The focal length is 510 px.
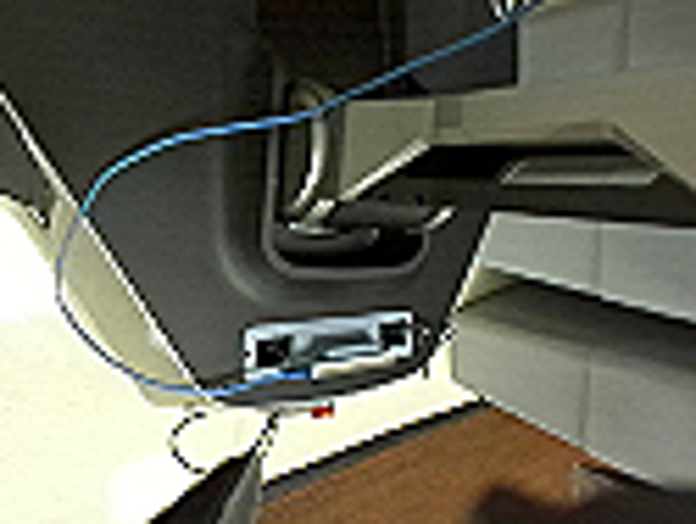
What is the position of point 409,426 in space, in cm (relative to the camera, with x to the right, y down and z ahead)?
(15.1, 40.7, 125.3)

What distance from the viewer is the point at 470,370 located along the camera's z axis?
124.8 cm

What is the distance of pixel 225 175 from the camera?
439mm

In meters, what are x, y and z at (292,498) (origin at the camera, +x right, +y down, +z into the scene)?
(-0.113, 0.478, 1.015)

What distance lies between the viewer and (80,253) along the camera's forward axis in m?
0.435

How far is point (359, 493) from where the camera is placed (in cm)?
111.9

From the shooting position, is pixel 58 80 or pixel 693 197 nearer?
pixel 693 197

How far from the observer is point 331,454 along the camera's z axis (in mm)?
1113

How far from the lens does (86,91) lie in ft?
1.260

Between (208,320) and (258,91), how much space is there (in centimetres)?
20.7

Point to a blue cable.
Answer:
[147,153]

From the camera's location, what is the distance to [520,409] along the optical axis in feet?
3.735

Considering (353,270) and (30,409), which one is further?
(30,409)

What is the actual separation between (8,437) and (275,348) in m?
0.486

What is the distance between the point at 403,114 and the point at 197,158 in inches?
7.12

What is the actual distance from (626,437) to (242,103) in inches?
35.96

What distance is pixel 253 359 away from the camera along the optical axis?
47.3 centimetres

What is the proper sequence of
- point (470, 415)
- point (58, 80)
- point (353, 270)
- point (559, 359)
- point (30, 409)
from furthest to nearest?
point (470, 415) → point (559, 359) → point (30, 409) → point (353, 270) → point (58, 80)
